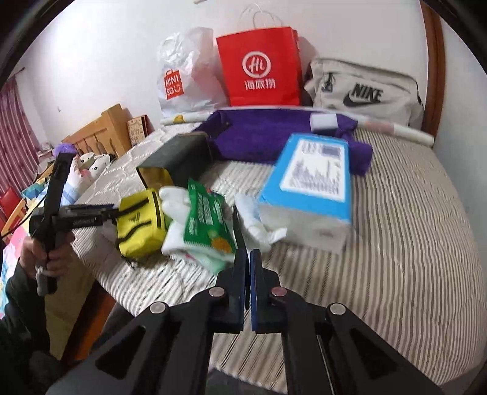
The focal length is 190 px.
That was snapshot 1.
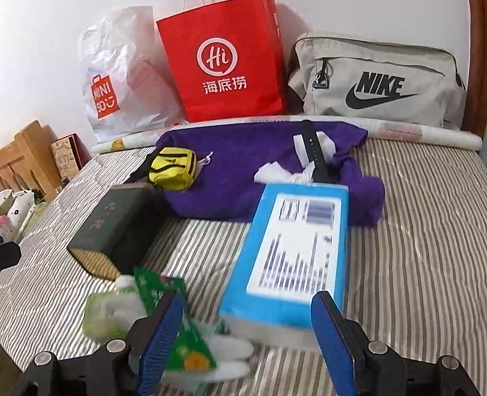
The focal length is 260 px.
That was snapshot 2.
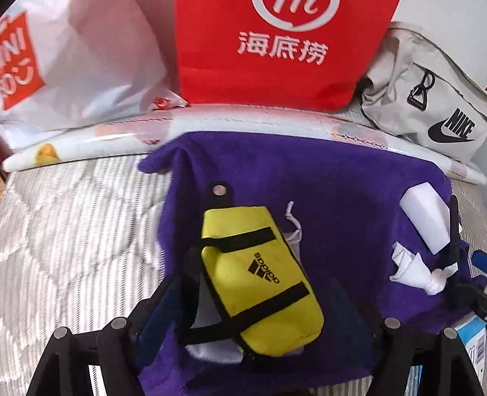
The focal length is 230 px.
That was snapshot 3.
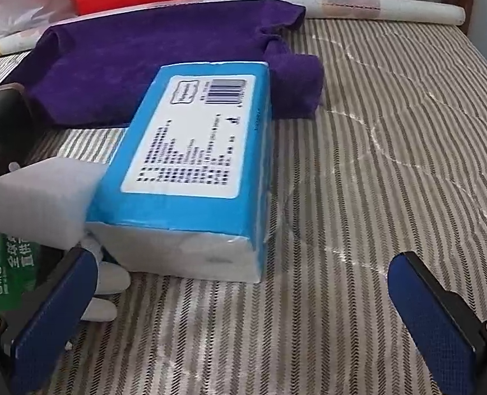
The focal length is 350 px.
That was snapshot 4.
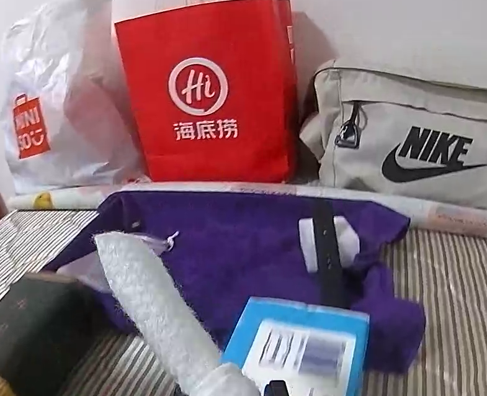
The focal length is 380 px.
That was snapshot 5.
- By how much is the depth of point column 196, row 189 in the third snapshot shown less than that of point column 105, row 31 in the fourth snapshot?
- 23 cm
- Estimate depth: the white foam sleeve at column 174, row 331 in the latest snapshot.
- 11 cm
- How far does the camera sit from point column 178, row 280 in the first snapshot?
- 19 cm
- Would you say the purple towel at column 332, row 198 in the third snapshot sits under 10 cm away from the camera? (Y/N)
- N
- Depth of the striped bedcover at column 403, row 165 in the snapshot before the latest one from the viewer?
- 25 cm
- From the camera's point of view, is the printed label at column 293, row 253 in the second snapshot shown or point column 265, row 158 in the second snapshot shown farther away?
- Point column 265, row 158 in the second snapshot shown
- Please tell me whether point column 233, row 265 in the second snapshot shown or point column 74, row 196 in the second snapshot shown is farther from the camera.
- Point column 74, row 196 in the second snapshot shown
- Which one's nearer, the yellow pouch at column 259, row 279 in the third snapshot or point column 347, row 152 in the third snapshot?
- The yellow pouch at column 259, row 279 in the third snapshot
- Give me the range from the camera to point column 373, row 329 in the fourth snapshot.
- 18 cm
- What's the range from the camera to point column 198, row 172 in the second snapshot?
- 42 cm
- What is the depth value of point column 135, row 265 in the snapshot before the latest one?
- 20 cm
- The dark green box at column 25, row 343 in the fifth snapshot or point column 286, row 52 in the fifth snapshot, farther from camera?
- Point column 286, row 52 in the fifth snapshot
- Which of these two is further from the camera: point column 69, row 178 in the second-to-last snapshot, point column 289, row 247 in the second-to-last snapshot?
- Point column 289, row 247 in the second-to-last snapshot
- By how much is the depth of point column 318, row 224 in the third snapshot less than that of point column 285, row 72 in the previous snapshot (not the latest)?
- 7 cm
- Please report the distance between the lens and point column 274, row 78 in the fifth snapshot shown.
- 49 cm
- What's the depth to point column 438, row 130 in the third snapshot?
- 24 cm
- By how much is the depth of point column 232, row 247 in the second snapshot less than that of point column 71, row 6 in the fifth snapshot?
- 20 cm
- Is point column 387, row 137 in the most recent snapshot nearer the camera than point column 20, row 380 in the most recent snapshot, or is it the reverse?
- Point column 20, row 380 in the most recent snapshot
